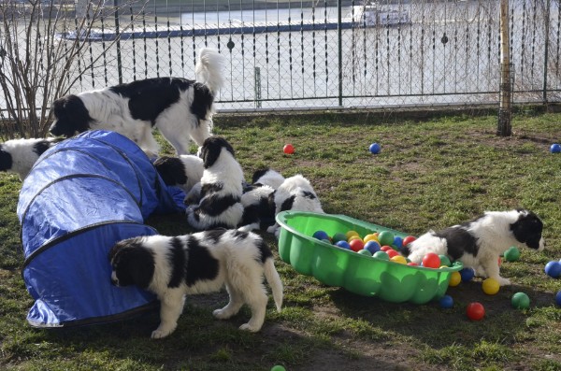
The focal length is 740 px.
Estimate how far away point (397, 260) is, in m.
5.59
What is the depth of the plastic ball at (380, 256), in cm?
559.8
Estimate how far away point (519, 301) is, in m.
5.42
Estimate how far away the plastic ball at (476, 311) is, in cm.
527.7
